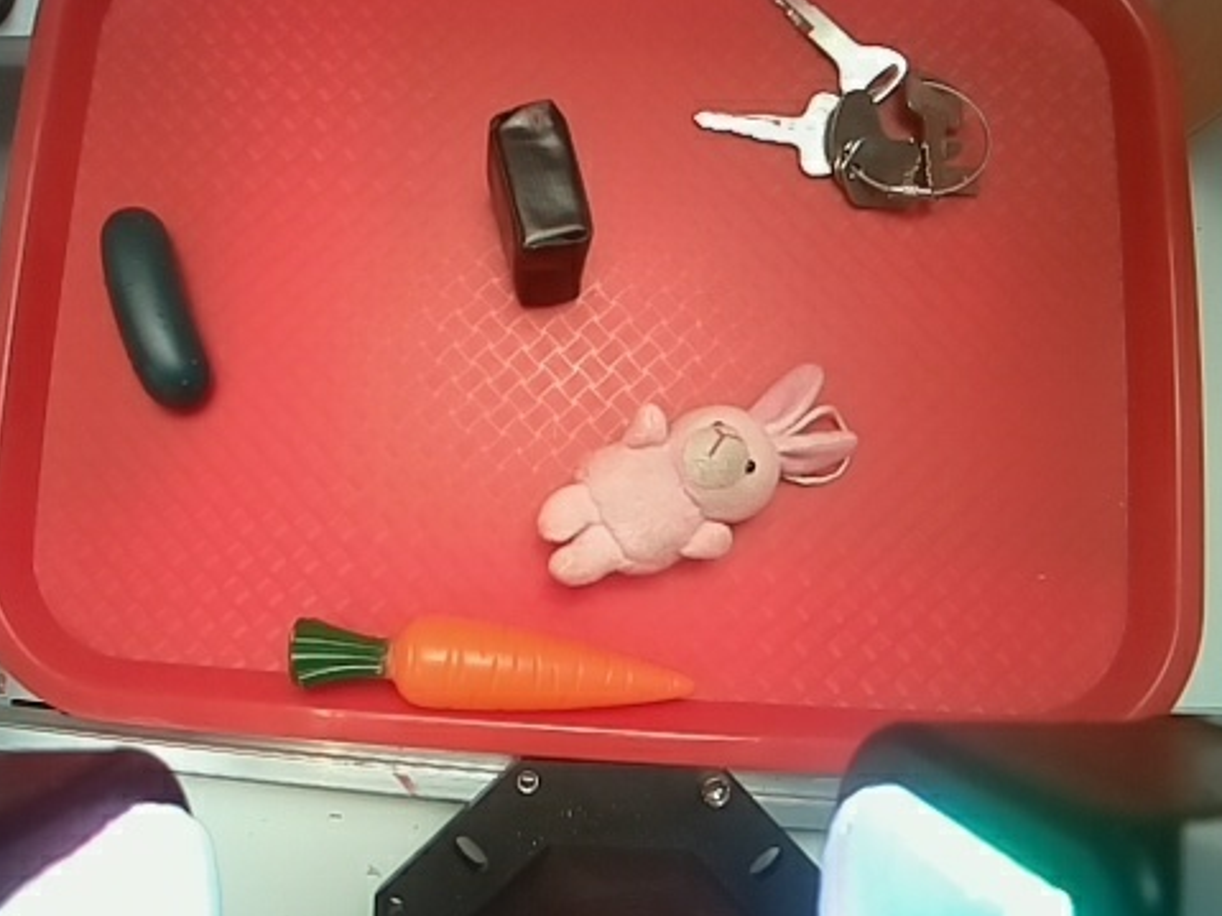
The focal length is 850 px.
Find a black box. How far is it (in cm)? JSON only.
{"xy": [539, 200], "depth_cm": 25.1}
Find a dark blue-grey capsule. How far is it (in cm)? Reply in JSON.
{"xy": [156, 310], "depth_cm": 27.3}
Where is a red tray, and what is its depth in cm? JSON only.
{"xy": [276, 54], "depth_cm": 30.0}
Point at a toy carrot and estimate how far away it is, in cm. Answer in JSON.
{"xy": [496, 662], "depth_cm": 25.2}
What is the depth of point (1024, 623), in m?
0.271
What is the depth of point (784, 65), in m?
0.295
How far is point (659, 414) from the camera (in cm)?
26.0
